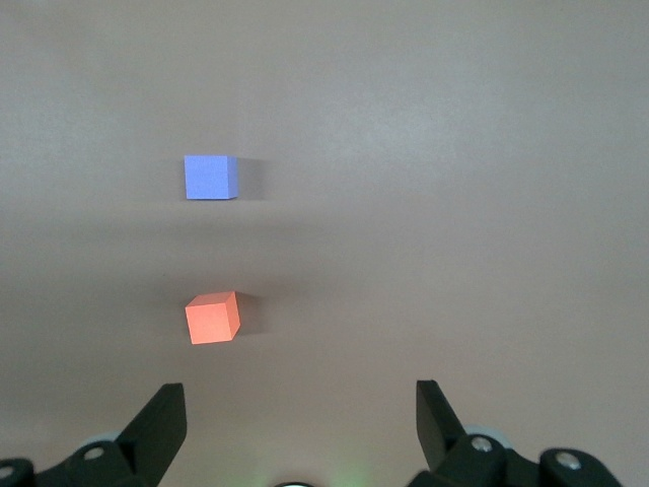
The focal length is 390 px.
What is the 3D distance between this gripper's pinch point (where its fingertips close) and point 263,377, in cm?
54.6

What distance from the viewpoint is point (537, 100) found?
0.577m

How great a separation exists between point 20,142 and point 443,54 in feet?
2.134

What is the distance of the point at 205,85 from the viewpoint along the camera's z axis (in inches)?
22.73

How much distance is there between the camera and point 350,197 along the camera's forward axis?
1.999 ft

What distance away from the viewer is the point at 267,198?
24.05 inches

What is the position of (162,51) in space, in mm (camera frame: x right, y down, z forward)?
(-240, -283, 568)

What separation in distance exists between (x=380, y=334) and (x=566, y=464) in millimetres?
571

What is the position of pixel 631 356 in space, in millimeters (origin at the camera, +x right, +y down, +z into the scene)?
(515, 189, 659)

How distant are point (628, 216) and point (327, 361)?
21.05 inches

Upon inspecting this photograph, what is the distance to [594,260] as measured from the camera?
62.5cm

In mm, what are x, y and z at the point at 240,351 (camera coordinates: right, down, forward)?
(-146, 180, 664)

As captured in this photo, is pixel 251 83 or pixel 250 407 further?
pixel 250 407

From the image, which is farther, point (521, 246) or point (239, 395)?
point (239, 395)

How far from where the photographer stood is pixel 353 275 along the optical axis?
634 mm

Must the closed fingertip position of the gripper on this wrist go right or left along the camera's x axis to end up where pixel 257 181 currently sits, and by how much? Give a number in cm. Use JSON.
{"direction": "left", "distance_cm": 9.7}

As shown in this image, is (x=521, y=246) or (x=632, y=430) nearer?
(x=521, y=246)

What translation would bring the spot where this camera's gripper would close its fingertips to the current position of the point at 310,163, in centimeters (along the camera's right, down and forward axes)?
(-1.4, -18.4, 43.6)

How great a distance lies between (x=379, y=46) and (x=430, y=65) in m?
0.079

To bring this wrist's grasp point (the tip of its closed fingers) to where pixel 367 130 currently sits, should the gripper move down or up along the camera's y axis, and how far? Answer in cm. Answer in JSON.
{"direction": "up", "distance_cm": 23.2}

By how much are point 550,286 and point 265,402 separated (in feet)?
1.697

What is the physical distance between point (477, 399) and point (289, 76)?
613mm

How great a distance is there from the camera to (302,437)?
0.697 meters

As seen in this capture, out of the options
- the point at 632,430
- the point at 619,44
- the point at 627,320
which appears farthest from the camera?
the point at 632,430

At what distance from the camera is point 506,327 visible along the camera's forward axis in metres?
0.650

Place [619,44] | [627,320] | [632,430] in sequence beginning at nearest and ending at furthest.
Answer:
[619,44]
[627,320]
[632,430]

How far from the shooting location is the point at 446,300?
64.2 centimetres
